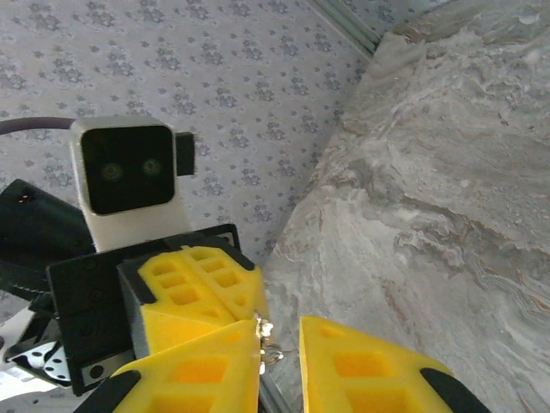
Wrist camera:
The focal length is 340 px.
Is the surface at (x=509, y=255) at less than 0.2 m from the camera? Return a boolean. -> false
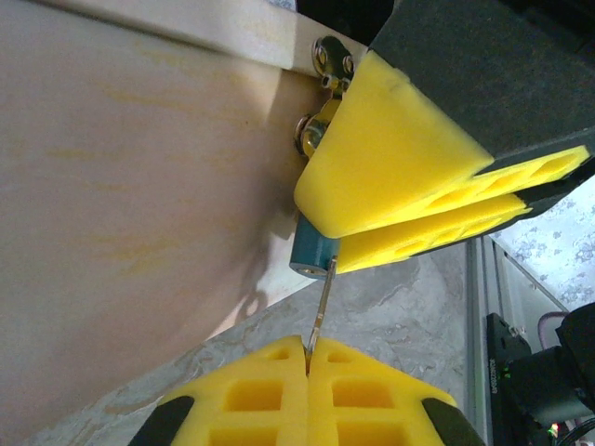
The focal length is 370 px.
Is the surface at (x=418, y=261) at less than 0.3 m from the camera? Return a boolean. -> false
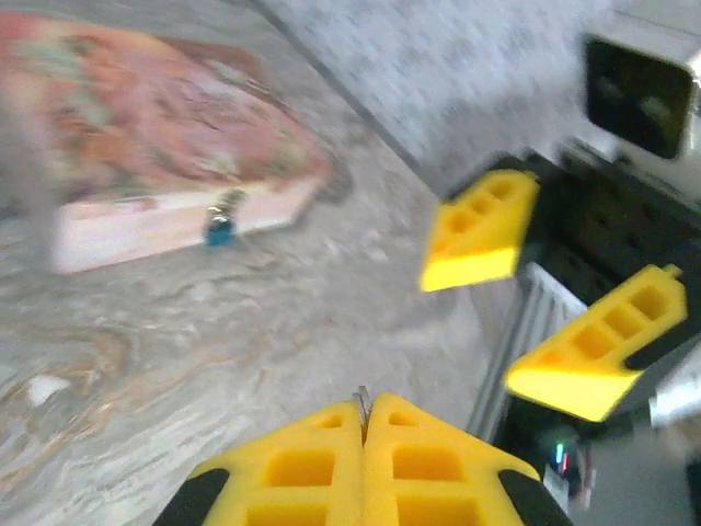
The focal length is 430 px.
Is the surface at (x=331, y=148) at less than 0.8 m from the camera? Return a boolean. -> true
